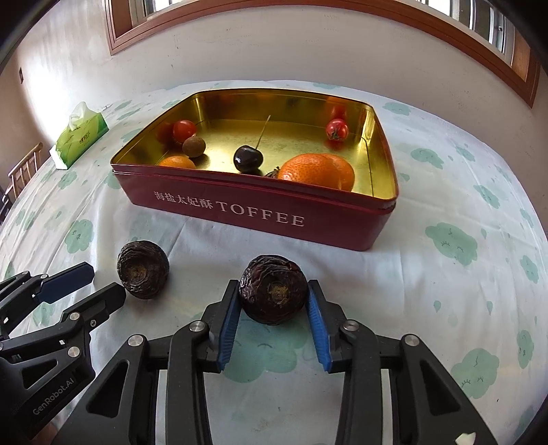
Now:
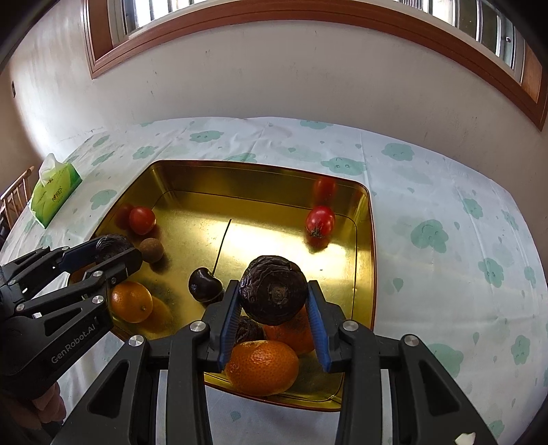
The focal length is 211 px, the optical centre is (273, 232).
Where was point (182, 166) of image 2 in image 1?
[221, 95]
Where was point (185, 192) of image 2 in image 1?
[219, 119]
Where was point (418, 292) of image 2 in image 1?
[423, 187]
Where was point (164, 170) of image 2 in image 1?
[204, 100]
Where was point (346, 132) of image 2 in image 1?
[352, 92]
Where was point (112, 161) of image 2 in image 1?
[140, 114]
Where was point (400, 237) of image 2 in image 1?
[402, 153]
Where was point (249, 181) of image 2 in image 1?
[278, 105]
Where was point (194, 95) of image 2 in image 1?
[214, 66]
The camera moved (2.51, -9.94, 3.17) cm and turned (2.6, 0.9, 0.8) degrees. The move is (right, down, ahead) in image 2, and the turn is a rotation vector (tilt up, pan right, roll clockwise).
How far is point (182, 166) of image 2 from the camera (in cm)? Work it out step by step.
In image 1: (221, 95)
Lens distortion: too large to triangulate
Depth by eye: about 21.0 cm
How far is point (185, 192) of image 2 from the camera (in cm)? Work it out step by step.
In image 1: (219, 119)
Lens distortion: too large to triangulate
Depth by eye: about 23.9 cm
